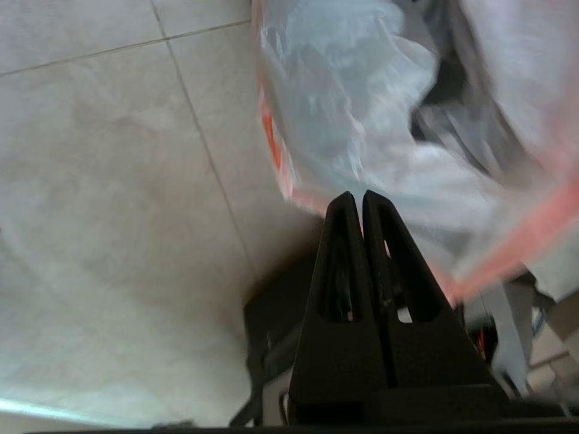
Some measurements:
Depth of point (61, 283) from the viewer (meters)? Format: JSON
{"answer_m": 0.639}
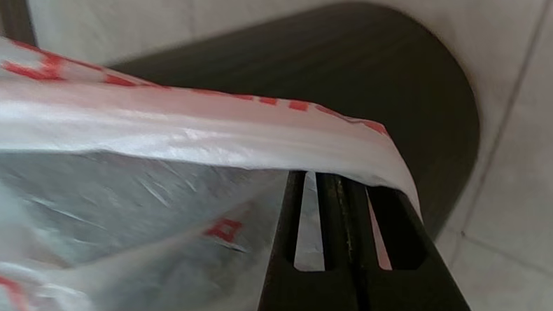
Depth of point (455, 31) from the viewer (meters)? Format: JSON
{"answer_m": 0.303}
